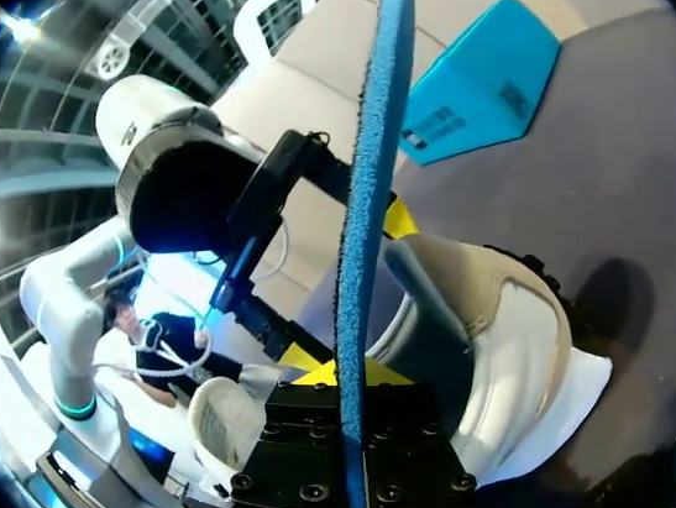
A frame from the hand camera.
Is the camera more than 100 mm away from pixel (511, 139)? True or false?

true

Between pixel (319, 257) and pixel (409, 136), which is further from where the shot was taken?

pixel (319, 257)

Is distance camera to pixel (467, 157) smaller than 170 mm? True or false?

false

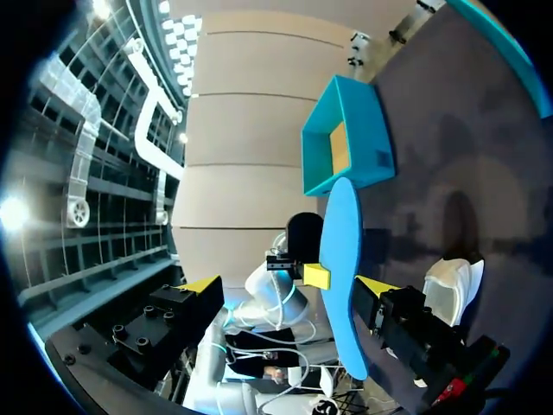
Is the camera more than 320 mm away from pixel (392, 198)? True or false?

true

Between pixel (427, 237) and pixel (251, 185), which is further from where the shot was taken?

pixel (251, 185)

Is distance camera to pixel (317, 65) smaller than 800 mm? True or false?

false

